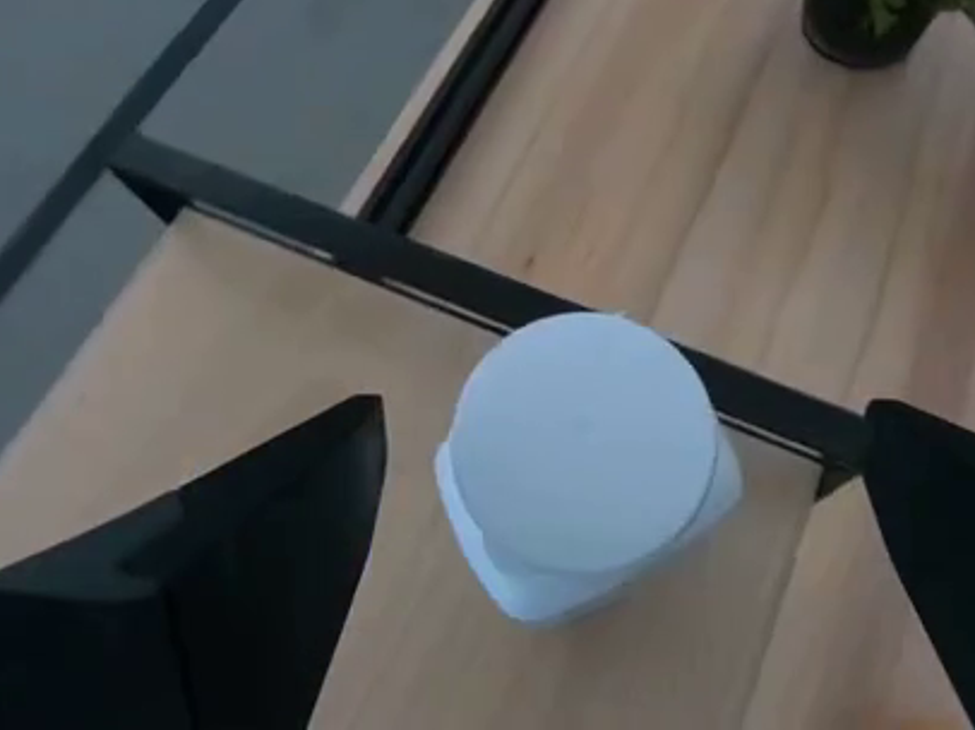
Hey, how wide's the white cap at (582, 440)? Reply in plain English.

A grasp on the white cap at (582, 440) requires a jaw opening of about 3.9 cm.

